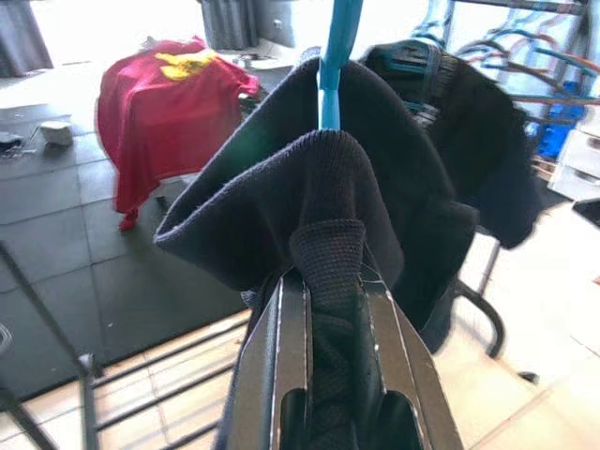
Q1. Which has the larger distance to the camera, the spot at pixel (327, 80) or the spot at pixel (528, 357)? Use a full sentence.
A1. Out of the spot at pixel (327, 80) and the spot at pixel (528, 357), the one further from the camera is the spot at pixel (528, 357).

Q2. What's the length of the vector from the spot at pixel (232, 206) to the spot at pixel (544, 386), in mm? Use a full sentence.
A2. A straight line from the spot at pixel (232, 206) to the spot at pixel (544, 386) would be 1167 mm long.

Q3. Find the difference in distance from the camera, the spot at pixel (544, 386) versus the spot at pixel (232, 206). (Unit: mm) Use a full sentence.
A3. From the viewpoint, the spot at pixel (544, 386) is farther than the spot at pixel (232, 206) by approximately 874 mm.

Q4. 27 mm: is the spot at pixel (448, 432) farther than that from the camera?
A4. Yes.

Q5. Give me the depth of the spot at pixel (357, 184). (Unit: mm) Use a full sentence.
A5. From where the picture was taken, the spot at pixel (357, 184) is about 91 mm away.

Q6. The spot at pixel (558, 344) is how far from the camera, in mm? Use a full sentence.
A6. The picture puts the spot at pixel (558, 344) at a depth of 1081 mm.

